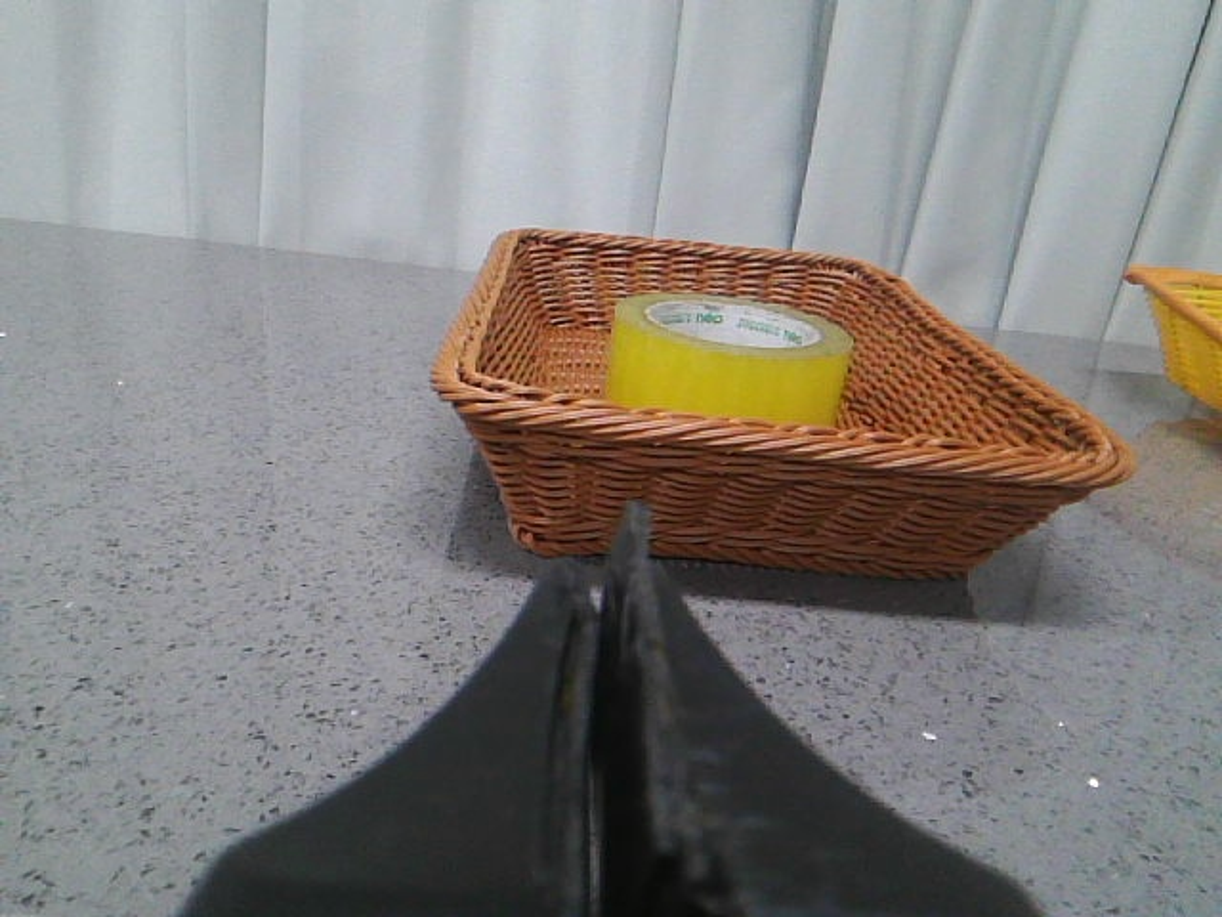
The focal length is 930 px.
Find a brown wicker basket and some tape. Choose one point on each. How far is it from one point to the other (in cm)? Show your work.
Brown wicker basket: at (951, 453), depth ≈ 29.9 cm
Tape: at (690, 352), depth ≈ 39.1 cm
Offset in the image plane ≈ 8.5 cm
Depth offset = 39.1 - 29.9 = 9.2 cm
Straight-line distance = sqrt(offset in the image plane^2 + depth offset^2) = sqrt(8.5^2 + 9.2^2) = 12.5 cm
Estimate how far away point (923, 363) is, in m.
0.470
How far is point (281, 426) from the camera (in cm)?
42.5
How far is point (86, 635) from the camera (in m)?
0.268
